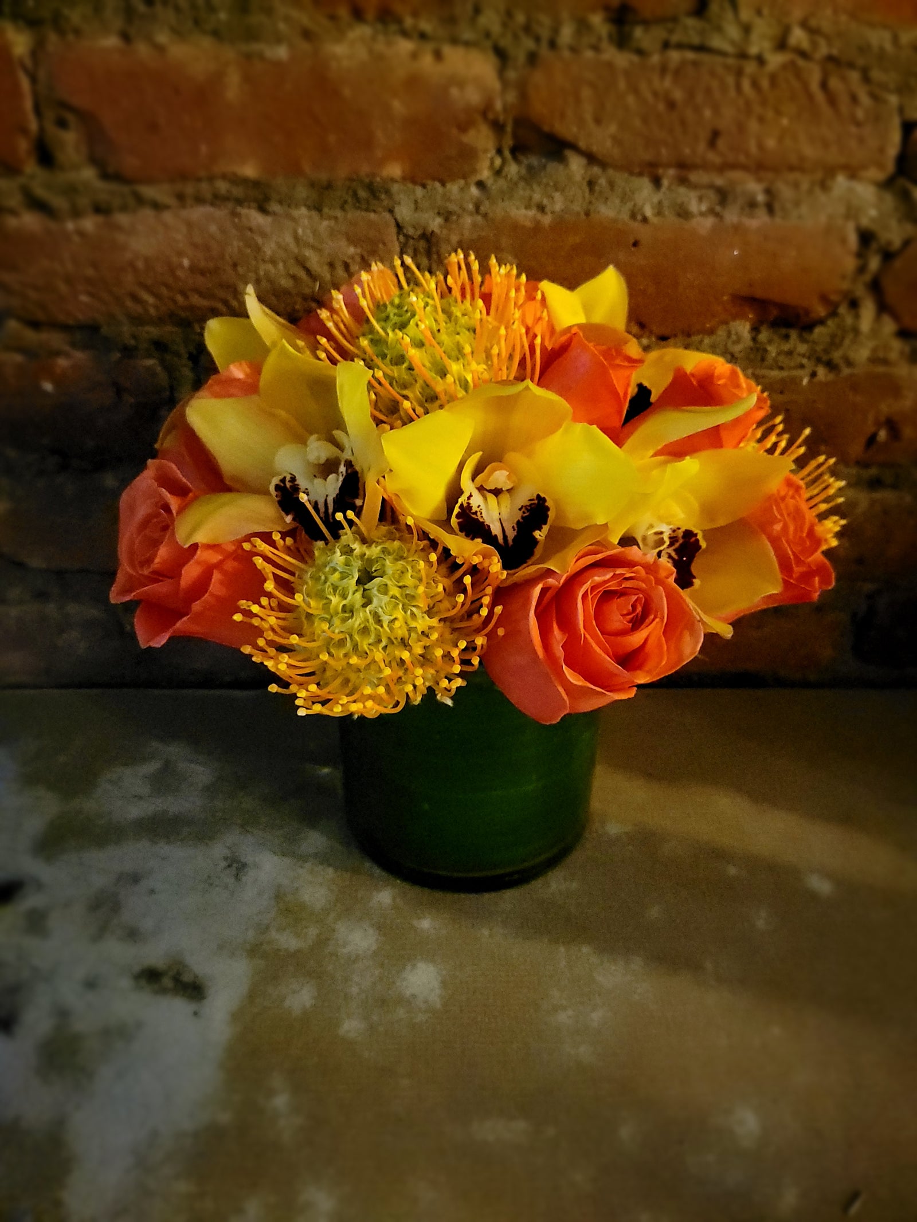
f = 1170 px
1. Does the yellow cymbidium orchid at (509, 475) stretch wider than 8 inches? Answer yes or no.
No.
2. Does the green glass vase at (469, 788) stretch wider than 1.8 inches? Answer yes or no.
Yes.
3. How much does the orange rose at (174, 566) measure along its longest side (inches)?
Probably 3.3 inches.
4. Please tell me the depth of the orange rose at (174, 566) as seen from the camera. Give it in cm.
Looks like 46.0 centimetres.
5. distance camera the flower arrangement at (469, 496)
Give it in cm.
Roughly 43.9 centimetres.
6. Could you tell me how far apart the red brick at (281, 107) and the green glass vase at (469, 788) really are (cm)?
Straight line: 33.4 centimetres.
